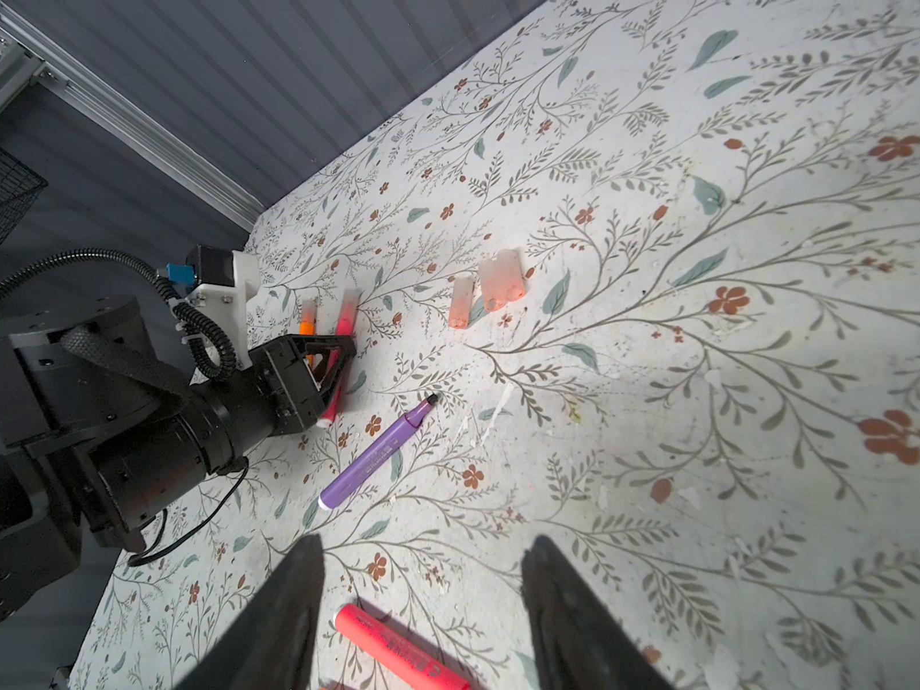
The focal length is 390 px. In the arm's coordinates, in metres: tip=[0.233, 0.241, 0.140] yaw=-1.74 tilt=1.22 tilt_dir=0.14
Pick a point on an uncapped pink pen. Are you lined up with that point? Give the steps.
Uncapped pink pen: pixel (401, 648)
Where the gripper would land if it went straight down: (598, 596)
Gap right in the image ≈ -0.109 m
Gap up in the image ≈ -0.018 m
Image right, in the arm's axes = (cos(yaw), sin(yaw)) = (cos(-1.74), sin(-1.74)) = (-0.168, -0.986)
Image up, in the arm's axes = (-sin(yaw), cos(yaw)) = (0.986, -0.168)
Move = gap right · image right + gap up · image up = -0.109 · (-0.168, -0.986) + (-0.018) · (0.986, -0.168) = (0.001, 0.110) m
Goal = tip + move = (0.233, 0.241) + (0.001, 0.110) = (0.234, 0.351) m
Distance to move = √(0.001² + 0.110²) = 0.110 m
Lined up (within 0.02 m)? 0.110 ≥ 0.02, so no
